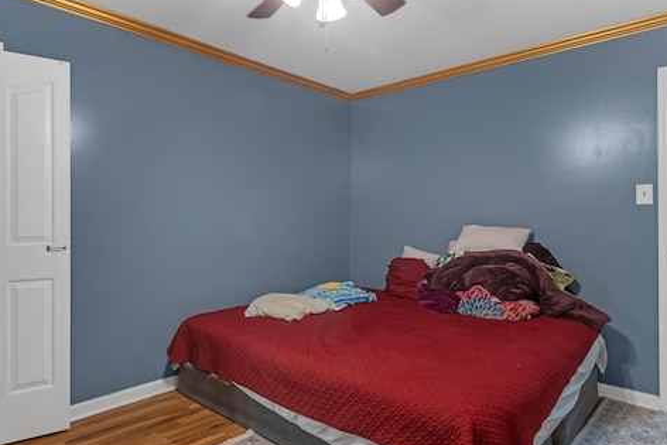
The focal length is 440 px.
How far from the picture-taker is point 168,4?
2536 mm

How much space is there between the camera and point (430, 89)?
3989mm

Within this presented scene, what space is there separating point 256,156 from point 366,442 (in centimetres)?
243

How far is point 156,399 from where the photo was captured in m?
2.81

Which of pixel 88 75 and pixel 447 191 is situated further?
pixel 447 191

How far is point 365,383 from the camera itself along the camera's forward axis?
1853mm

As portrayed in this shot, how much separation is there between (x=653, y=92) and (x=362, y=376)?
2.67 meters

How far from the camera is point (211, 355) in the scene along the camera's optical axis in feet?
8.63

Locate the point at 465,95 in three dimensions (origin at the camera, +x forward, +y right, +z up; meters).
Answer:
(3.79, 1.09, 1.07)

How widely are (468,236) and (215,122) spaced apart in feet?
7.01

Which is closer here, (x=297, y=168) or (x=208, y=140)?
(x=208, y=140)

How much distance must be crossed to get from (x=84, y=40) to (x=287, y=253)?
7.39 feet

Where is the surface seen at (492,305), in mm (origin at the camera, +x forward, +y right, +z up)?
(2887, 995, -527)

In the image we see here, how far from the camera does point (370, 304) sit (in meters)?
3.34

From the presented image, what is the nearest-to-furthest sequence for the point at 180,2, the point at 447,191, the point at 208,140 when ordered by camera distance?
the point at 180,2, the point at 208,140, the point at 447,191

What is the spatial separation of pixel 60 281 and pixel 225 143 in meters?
1.56

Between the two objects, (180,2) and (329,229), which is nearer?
(180,2)

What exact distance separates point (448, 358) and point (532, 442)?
46 centimetres

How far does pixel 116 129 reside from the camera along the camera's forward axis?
8.80 feet

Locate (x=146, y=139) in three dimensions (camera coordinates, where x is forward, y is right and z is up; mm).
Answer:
(2837, -1268, 564)

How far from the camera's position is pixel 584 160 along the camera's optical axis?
129 inches

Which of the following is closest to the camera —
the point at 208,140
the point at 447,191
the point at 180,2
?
the point at 180,2

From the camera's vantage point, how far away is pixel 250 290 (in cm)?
355
